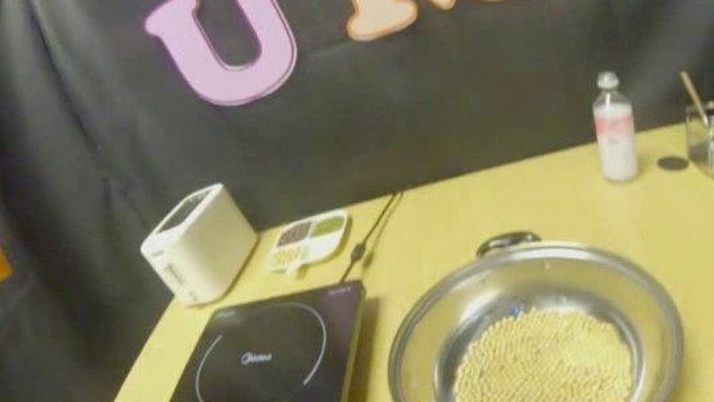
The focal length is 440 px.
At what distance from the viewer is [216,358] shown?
522 millimetres

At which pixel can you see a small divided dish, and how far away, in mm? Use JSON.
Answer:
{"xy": [307, 239], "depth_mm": 818}

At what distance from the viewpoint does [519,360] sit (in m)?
0.377

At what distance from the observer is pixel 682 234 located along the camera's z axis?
428mm

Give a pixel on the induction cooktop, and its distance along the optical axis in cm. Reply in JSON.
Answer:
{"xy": [260, 390], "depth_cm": 43.6}

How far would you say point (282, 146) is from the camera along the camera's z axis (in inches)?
32.41

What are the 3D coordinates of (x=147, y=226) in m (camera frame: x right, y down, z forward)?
(-0.531, 0.057, 0.977)

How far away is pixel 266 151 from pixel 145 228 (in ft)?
1.376

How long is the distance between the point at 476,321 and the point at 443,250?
0.709 feet

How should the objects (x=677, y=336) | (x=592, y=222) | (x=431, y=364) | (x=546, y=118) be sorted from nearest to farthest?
(x=677, y=336), (x=431, y=364), (x=592, y=222), (x=546, y=118)

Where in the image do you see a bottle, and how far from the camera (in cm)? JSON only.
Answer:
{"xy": [613, 129], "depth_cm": 53.8}

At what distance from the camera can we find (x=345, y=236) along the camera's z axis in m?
0.798

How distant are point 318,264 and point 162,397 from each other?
38.2 centimetres

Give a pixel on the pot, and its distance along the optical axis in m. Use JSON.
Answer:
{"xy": [538, 350], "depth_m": 0.377}

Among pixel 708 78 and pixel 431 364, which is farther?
pixel 708 78

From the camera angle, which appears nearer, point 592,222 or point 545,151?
point 592,222

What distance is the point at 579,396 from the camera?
0.305m

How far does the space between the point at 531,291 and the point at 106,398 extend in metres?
0.933

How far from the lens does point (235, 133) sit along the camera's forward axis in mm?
823

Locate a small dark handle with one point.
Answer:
(508,240)

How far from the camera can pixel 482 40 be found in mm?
640

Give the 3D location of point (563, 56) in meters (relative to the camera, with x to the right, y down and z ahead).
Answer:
(0.336, -0.290, 0.626)

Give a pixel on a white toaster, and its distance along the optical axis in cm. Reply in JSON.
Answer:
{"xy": [198, 240], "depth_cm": 75.4}
